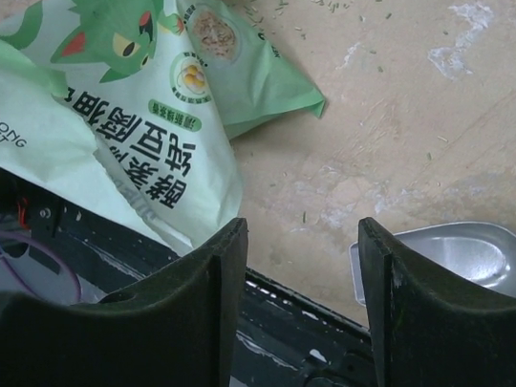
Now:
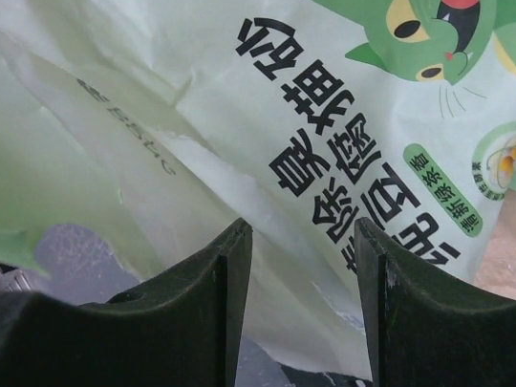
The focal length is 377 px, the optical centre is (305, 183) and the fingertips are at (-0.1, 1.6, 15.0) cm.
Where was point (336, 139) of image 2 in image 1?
[103, 126]
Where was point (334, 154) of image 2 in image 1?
[103, 133]
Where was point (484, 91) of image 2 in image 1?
[163, 50]
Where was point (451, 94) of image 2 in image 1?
[154, 63]
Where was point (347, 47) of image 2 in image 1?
[99, 77]
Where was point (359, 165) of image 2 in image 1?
[125, 132]
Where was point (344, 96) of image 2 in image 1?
[102, 104]
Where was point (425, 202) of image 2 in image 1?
[167, 127]
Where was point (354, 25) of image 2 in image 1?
[97, 64]
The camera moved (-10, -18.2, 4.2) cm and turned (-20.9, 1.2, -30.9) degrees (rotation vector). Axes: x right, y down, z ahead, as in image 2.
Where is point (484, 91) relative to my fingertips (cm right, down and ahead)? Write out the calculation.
In image 1: (163, 50)
Lens distortion: small
Without the rotation = (163, 50) rotated by (20.9, -1.2, 30.9) degrees = (271, -213)
Parallax in y = -213 - 91 = -304 px
Pixels from centre = -213 - 183 = -396 px
Depth = (focal length * move down - pixels from centre * move ahead) / parallax = (377 * (-18.2) - (-396) * 4.2) / (-304) = (-6861.4 - (-1663.2)) / (-304) = -5198.2 / (-304) = 17.1 cm
Right of the camera = (x - centre x) * depth / focal length = (484 - 305) * 17.1 / 377 = 8.1 cm
Down from the camera = (y - centre y) * depth / focal length = (91 - 183) * 17.1 / 377 = -4.2 cm
Offset = (right, down, depth) - fingertips = (8.1, -4.2, 17.1) - (-0.1, 1.6, 15.0) = (8.2, -5.8, 2.1) cm
If I closed now, would that point be between the fingertips? no
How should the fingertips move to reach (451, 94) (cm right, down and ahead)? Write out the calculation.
In image 1: (154, 63)
Lens distortion: small
Without the rotation = (154, 63) rotated by (20.9, -1.2, 30.9) degrees = (253, -201)
Parallax in y = -201 - 94 = -295 px
Pixels from centre = -201 - 183 = -384 px
Depth = (focal length * move down - pixels from centre * move ahead) / parallax = (377 * (-18.2) - (-384) * 4.2) / (-295) = (-6861.4 - (-1612.8)) / (-295) = -5248.6 / (-295) = 17.8 cm
Right of the camera = (x - centre x) * depth / focal length = (451 - 305) * 17.8 / 377 = 6.9 cm
Down from the camera = (y - centre y) * depth / focal length = (94 - 183) * 17.8 / 377 = -4.2 cm
Offset = (right, down, depth) - fingertips = (6.9, -4.2, 17.8) - (-0.1, 1.6, 15.0) = (7.0, -5.8, 2.8) cm
If I closed now, would that point be between the fingertips? no
